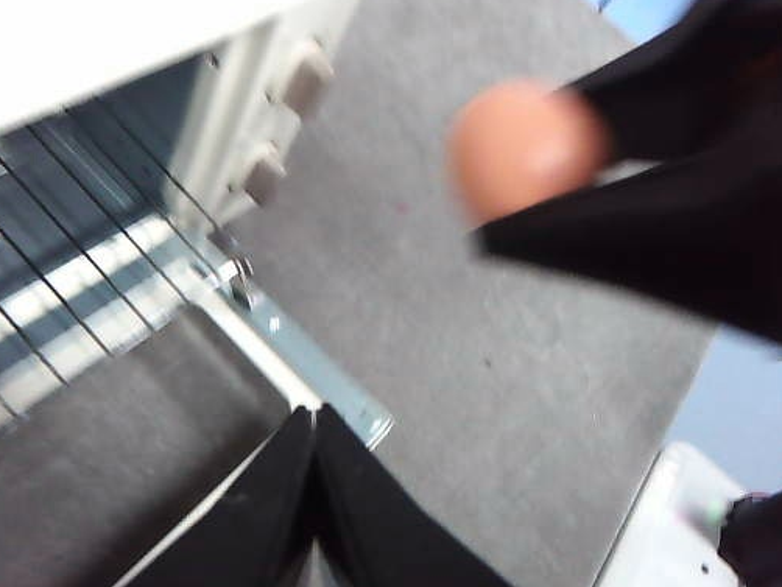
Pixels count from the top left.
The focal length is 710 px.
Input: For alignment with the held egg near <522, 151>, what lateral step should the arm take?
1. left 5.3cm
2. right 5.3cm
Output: 2. right 5.3cm
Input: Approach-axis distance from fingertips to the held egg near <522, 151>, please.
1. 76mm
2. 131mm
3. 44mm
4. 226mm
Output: 1. 76mm
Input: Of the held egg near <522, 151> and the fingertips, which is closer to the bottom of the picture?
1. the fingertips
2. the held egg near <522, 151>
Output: 1. the fingertips
